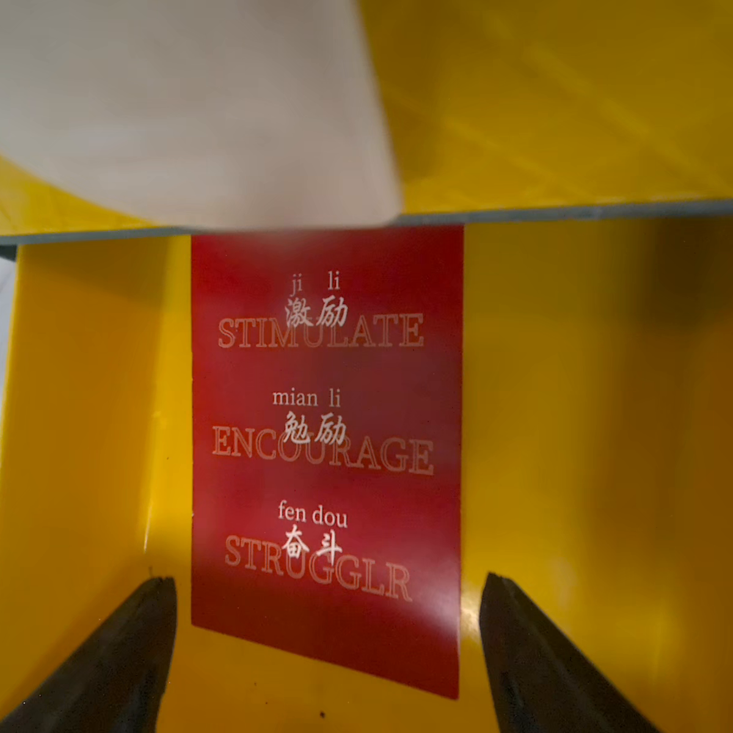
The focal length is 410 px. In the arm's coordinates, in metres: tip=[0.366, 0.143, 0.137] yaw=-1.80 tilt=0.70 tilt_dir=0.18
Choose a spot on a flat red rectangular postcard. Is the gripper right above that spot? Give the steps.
Flat red rectangular postcard: pixel (328, 444)
Going straight down, the gripper lands at: (370, 555)
Error right in the picture ≈ -0.014 m
Error up in the picture ≈ 0.033 m
Picture right, in the arm's axes = (cos(yaw), sin(yaw)) = (cos(-1.80), sin(-1.80)) = (-0.227, -0.974)
Picture up, in the arm's axes = (-sin(yaw), cos(yaw)) = (0.974, -0.227)
Move = error right × picture right + error up × picture up = -0.014 × (-0.227, -0.974) + 0.033 × (0.974, -0.227) = (0.035, 0.006) m
Goal = tip + move = (0.366, 0.143) + (0.035, 0.006) = (0.401, 0.149) m
Distance to move = √(0.035² + 0.006²) = 0.036 m
Lined up (within 0.02 m)? 0.036 ≥ 0.02, so no
